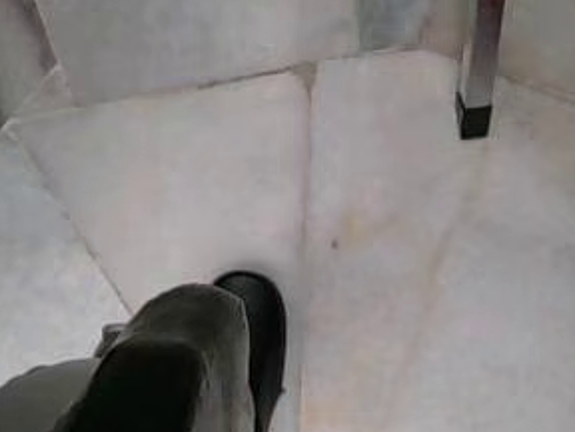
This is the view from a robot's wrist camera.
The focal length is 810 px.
Q1. Camera-to-marble floor at [430, 239] range?
[a] 64.2cm [b] 29.3cm
A1. a

Q2. Give me the direct distance from the marble floor at [430, 239] to pixel [280, 213].
[a] 12.1cm [b] 23.1cm
A2. a

Q3. Report the depth value at pixel [126, 275].
[a] 31.1cm [b] 65.0cm [c] 45.0cm
A3. b

Q4. How far does pixel [486, 327] lie from the point of view of this shot?
[a] 64.2cm [b] 37.0cm
A4. a

Q5. Let me know the depth of pixel [22, 231].
[a] 35.0cm [b] 65.3cm
A5. b

